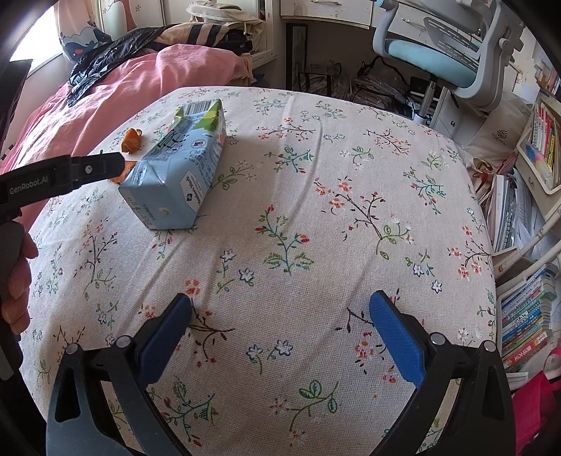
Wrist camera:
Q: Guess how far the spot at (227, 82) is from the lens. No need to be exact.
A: approximately 18 inches
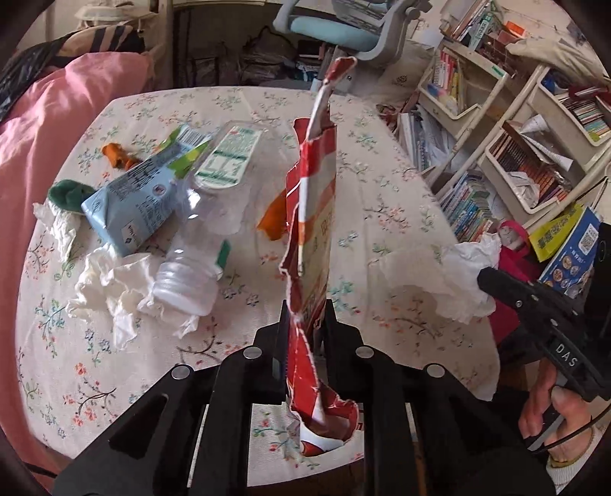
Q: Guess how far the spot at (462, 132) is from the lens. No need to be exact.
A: approximately 24 inches
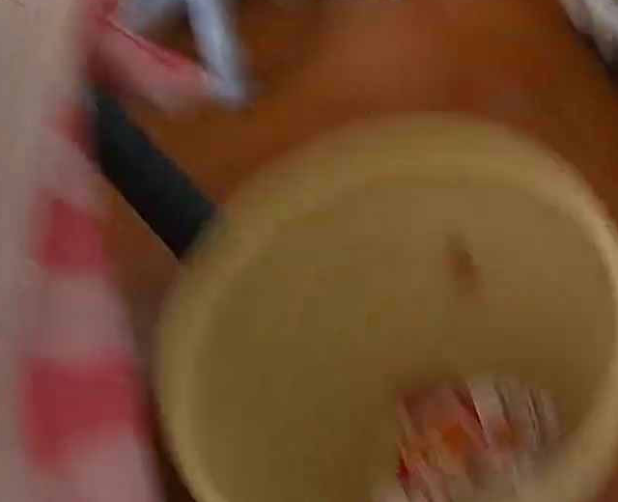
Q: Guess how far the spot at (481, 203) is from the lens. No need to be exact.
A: approximately 12 inches
